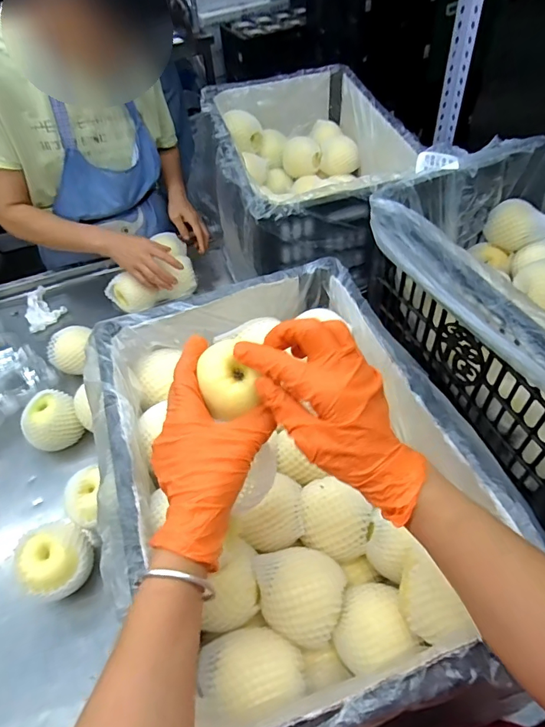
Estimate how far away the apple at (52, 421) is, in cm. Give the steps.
Endpoints: (20, 426), (83, 426)
True span ≈ 10.6 cm
Span in the image = 83 - 20 = 63 px
Focal length ≈ 450 px
Distance from the camera = focal length * true span / span in the image = 450 * 10.6 / 63 = 75.7 cm
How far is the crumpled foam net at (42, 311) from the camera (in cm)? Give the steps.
Endpoints: (33, 333), (62, 306)
True span ≈ 8.7 cm
Span in the image = sqrt((62 - 33)^2 + (333 - 306)^2) = 40 px
Distance from the camera = focal length * true span / span in the image = 450 * 8.7 / 40 = 97.9 cm
